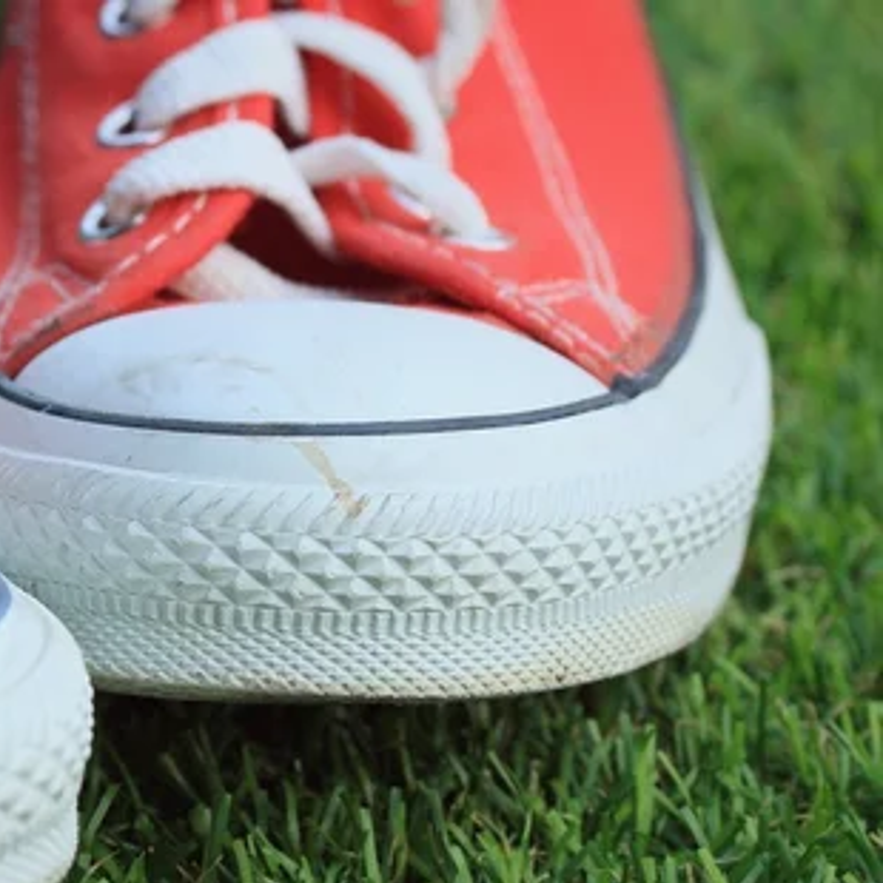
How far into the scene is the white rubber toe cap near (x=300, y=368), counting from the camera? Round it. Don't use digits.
Sixteen inches.
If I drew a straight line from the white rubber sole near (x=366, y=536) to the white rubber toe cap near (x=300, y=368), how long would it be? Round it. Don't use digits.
One inch.
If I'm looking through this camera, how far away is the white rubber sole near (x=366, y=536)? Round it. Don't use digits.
Fifteen inches.
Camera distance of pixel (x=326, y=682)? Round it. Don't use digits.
Sixteen inches.
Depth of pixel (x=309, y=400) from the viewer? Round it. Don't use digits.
Sixteen inches.
